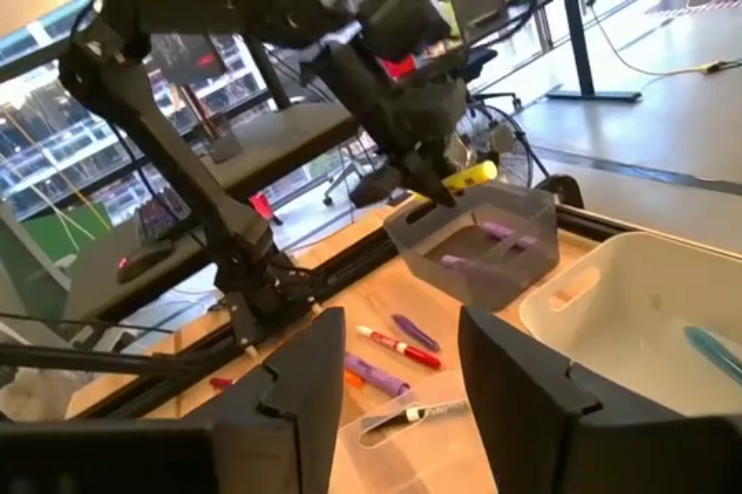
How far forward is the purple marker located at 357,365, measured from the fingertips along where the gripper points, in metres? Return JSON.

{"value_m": 0.32}

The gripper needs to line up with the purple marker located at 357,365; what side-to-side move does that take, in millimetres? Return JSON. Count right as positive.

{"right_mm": -19}

